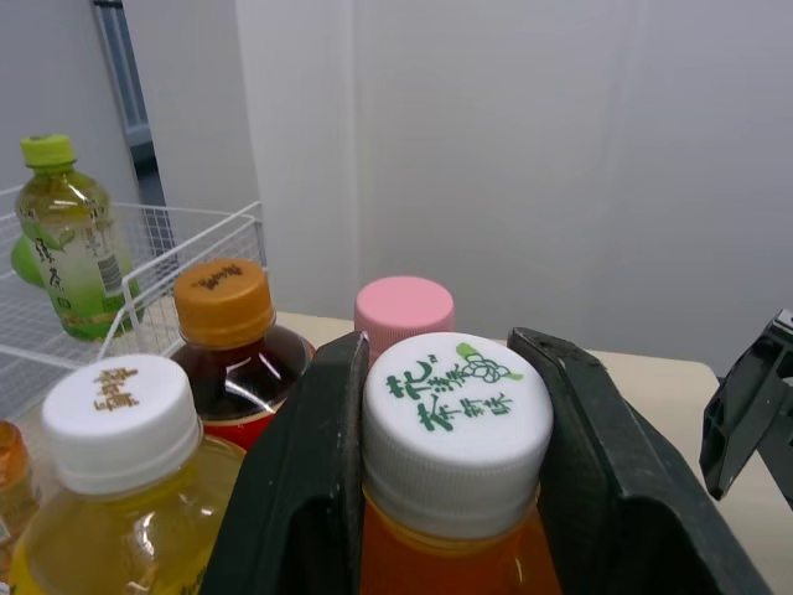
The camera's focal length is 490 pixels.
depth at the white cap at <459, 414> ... 74 millimeters
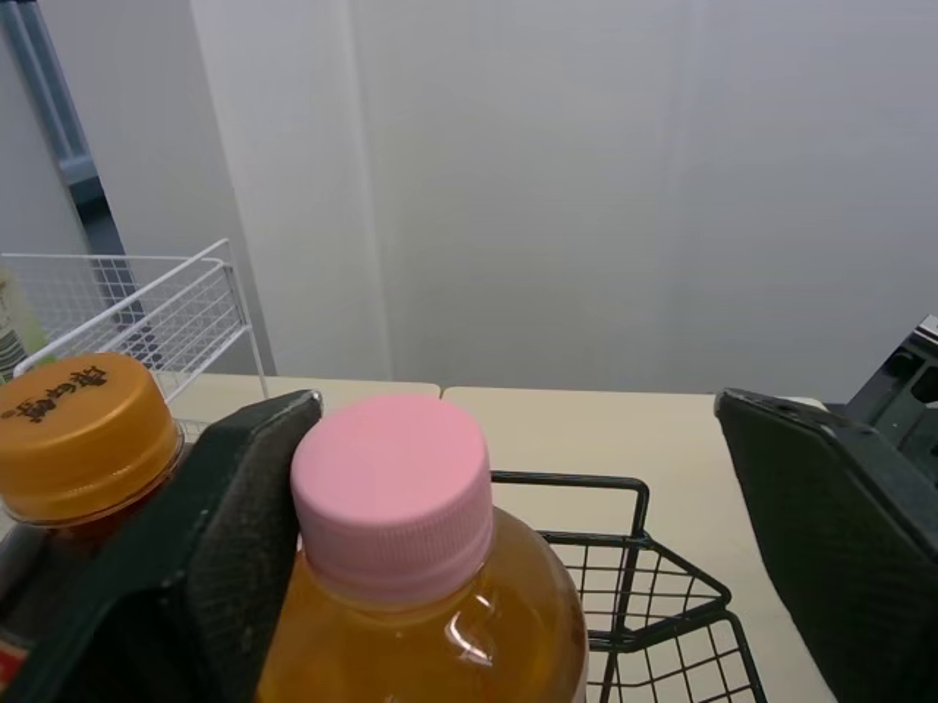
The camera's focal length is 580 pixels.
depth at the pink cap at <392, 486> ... 74 millimeters
